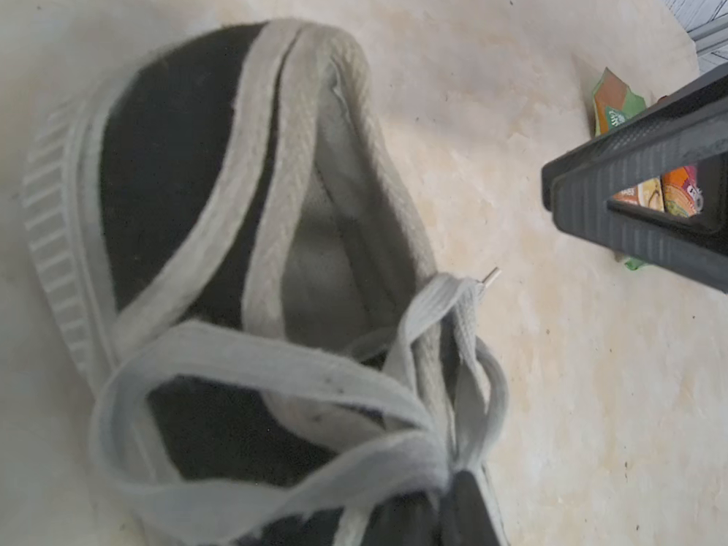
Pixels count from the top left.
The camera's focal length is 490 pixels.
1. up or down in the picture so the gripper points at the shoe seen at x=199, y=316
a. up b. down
a
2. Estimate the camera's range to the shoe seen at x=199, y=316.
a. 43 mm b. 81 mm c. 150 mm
b
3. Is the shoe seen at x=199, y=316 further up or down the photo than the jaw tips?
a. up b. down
a
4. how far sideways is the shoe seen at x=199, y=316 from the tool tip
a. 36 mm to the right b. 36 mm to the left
b
